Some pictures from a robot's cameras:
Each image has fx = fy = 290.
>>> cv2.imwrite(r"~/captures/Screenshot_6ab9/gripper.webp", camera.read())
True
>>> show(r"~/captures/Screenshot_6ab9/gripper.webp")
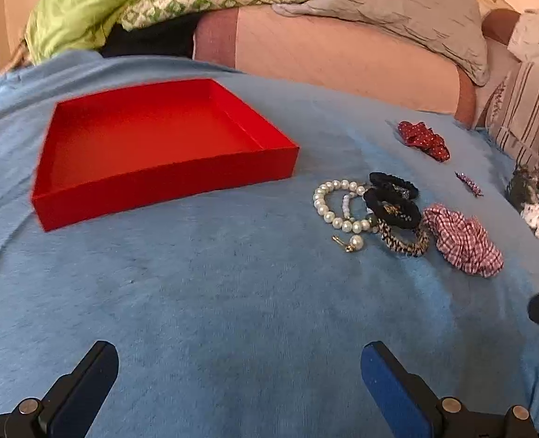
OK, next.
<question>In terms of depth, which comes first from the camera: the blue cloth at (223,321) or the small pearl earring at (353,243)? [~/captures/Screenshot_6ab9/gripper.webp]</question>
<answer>The blue cloth</answer>
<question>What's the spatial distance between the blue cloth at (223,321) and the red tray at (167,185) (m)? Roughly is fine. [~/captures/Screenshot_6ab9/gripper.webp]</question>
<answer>About 0.12 metres</answer>
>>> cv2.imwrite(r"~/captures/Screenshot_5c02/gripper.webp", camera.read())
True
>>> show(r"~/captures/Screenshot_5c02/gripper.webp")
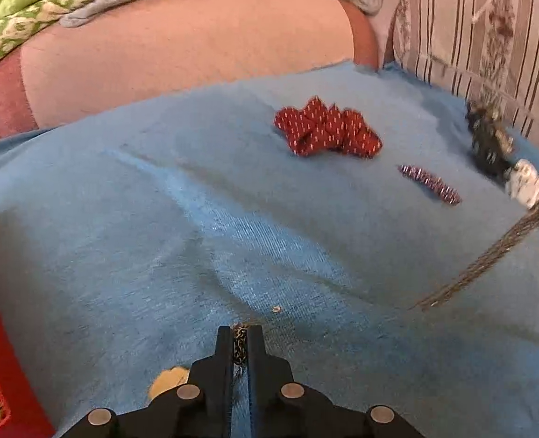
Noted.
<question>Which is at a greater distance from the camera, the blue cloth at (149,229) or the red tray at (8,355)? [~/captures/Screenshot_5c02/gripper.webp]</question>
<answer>The blue cloth</answer>
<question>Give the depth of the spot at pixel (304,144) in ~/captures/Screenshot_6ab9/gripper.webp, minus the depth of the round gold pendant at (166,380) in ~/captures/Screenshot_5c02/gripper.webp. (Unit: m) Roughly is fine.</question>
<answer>0.25 metres</answer>
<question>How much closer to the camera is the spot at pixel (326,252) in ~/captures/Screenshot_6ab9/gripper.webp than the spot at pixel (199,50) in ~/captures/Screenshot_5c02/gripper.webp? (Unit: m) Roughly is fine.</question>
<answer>0.20 metres</answer>
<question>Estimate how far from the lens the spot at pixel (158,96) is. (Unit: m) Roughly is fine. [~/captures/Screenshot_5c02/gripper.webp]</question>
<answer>About 0.39 metres</answer>
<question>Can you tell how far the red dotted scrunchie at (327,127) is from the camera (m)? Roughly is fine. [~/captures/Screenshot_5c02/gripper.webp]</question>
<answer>About 0.23 metres</answer>
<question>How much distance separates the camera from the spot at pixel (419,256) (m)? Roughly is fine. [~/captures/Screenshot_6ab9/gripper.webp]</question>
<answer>About 0.22 metres</answer>
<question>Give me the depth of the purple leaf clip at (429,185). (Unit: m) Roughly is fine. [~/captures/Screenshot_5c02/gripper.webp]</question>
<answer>About 0.23 metres</answer>
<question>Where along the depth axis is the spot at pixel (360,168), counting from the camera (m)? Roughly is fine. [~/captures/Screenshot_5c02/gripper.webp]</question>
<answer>About 0.24 metres</answer>
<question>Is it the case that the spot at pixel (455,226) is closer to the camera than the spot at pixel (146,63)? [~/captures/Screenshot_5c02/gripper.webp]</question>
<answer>Yes</answer>
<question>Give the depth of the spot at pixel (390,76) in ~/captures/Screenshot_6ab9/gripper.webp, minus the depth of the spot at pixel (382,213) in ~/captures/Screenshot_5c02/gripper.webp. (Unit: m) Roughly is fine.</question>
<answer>0.43 metres</answer>
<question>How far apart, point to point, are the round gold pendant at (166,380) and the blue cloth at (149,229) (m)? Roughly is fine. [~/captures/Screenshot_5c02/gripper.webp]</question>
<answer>About 0.10 metres</answer>
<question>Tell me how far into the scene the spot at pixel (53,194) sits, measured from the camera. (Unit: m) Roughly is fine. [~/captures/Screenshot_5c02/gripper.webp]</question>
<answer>About 0.21 metres</answer>
